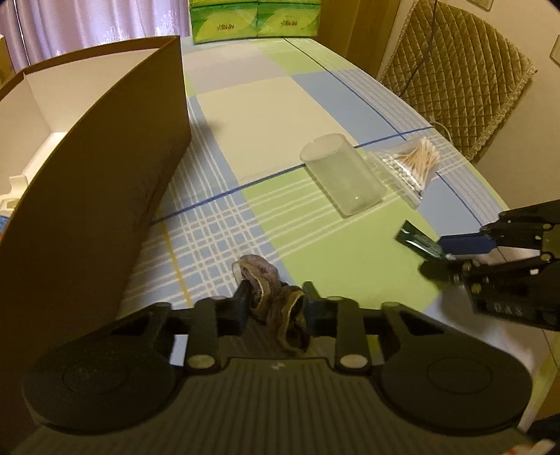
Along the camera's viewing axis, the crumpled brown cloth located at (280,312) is 0.130 m out.
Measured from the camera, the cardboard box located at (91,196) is 0.116 m away.
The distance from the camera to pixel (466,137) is 0.590 m.
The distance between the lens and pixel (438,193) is 0.255 m.
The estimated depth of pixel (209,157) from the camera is 0.247 m.
